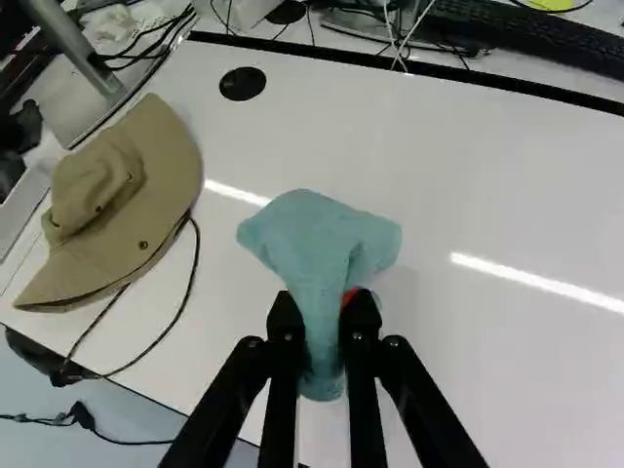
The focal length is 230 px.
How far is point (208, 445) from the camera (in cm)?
8.3
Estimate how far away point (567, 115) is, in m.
0.372
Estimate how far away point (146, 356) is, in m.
0.281
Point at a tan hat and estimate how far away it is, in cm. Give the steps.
Position in the image: (118, 205)
Opposite edges: (59, 161), (142, 272)
Span in pixels = sqrt((142 - 59)^2 + (272 - 161)^2) = 139 px
Real span ≈ 18.1 cm
Depth = focal length * real span / span in pixels = 230 * 18.1 / 139 = 29.9 cm
